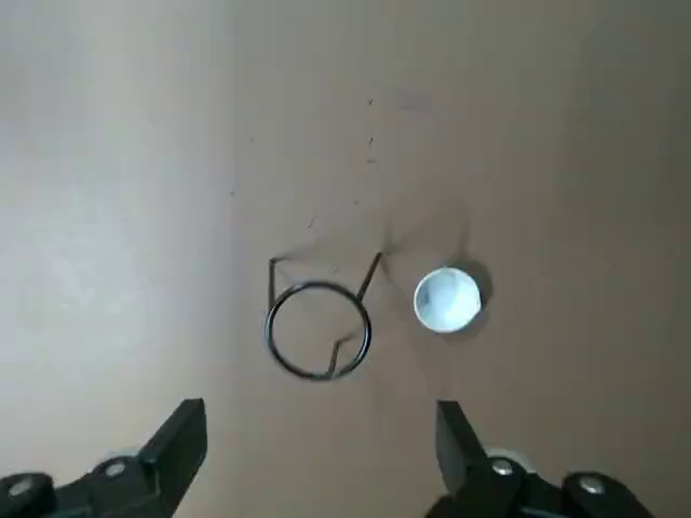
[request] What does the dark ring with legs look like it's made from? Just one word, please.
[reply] Metal
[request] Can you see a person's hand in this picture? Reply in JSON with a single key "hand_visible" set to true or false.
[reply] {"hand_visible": false}
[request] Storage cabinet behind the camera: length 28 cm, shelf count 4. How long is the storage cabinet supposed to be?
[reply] The storage cabinet is 28 cm long.
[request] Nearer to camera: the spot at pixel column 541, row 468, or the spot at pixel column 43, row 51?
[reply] The spot at pixel column 43, row 51.
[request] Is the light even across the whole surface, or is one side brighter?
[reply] The left side looks brighter than the right.
